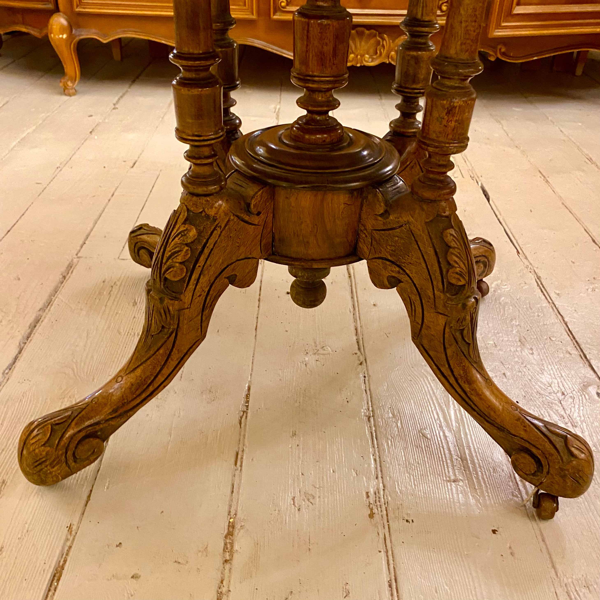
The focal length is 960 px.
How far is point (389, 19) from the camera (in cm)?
219.3
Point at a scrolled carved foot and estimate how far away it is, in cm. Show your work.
Location: (451, 332)
Edges: (377, 195), (564, 495)
Size in pixels = √((564 − 377)² + (495 − 195)²) = 354 px
Physical size ≈ 38.7 cm
Depth = focal length × physical size / size in pixels = 960 × 38.7 / 354 = 104.9 cm
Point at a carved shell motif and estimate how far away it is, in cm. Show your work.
Location: (371, 48)
Edges: (349, 48), (397, 47)
Size in pixels = √((397 − 349)² + (48 − 47)²) = 48 px
Physical size ≈ 11.5 cm
Depth = focal length × physical size / size in pixels = 960 × 11.5 / 48 = 230.0 cm
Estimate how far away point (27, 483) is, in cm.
106.5
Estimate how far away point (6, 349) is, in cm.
126.7
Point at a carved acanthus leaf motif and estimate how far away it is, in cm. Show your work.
Location: (168, 271)
Edges: (153, 335), (183, 205)
Size in pixels = √((183 − 153)² + (335 − 205)²) = 133 px
Physical size ≈ 14.3 cm
Depth = focal length × physical size / size in pixels = 960 × 14.3 / 133 = 103.2 cm
